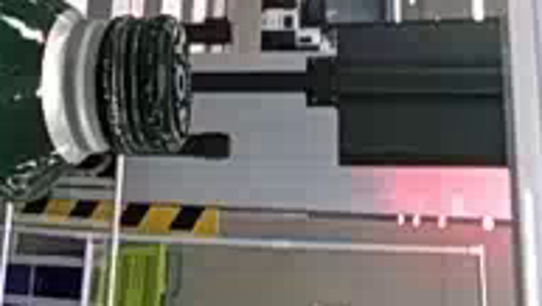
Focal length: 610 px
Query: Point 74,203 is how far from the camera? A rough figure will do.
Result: 211 centimeters
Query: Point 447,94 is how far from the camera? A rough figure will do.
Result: 132 centimeters
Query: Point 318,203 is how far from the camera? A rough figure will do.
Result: 205 centimeters
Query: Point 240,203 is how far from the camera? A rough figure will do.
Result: 207 centimeters
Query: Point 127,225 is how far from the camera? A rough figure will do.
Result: 206 centimeters
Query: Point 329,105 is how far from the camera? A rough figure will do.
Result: 134 centimeters
